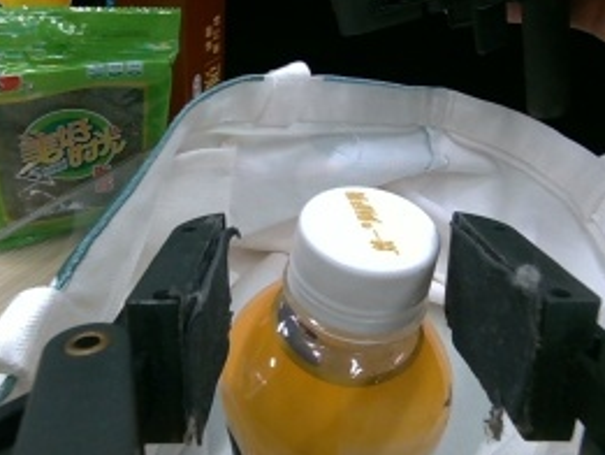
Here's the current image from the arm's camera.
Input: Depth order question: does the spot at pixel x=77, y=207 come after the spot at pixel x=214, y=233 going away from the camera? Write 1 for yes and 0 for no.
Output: 1
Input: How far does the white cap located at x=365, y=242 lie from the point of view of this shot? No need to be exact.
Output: 10 centimeters
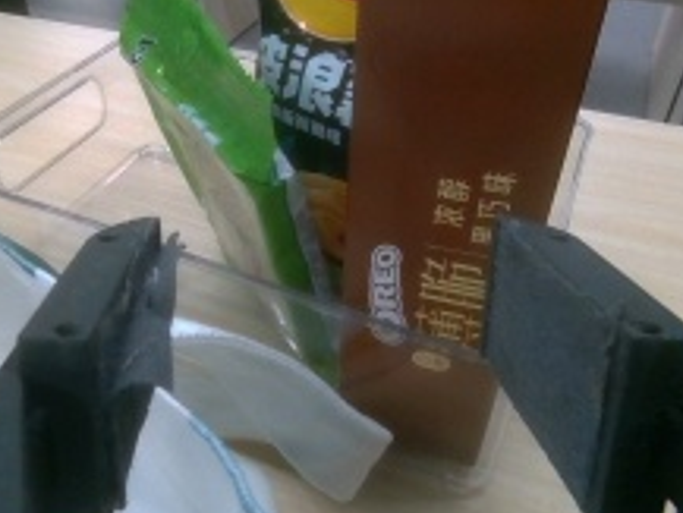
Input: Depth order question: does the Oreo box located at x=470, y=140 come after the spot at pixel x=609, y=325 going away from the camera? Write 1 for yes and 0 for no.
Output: 1
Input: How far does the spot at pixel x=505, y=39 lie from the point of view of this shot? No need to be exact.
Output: 15 centimeters
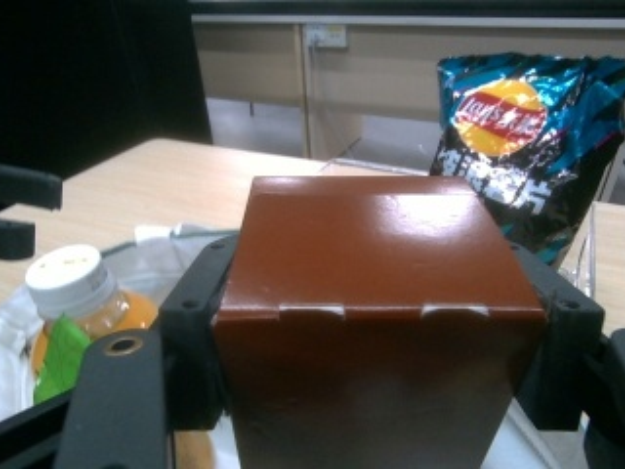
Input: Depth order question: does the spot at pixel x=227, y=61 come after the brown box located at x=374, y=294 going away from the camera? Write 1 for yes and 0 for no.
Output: 1
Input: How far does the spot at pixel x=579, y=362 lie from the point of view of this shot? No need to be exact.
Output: 7 centimeters
